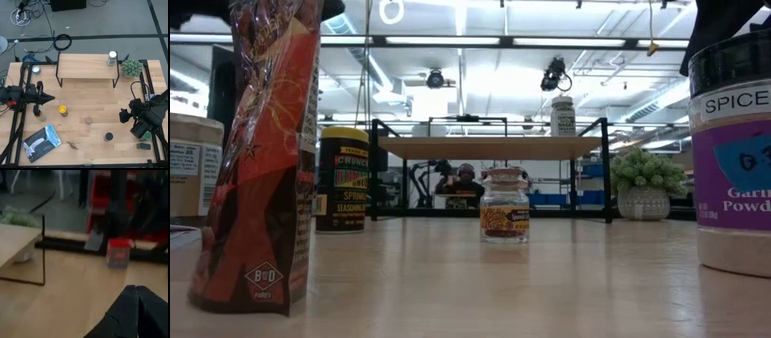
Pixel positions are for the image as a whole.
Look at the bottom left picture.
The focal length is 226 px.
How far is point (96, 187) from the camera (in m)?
2.008
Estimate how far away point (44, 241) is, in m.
0.769
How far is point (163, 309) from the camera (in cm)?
7.9
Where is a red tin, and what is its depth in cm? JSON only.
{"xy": [117, 252], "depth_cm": 66.2}
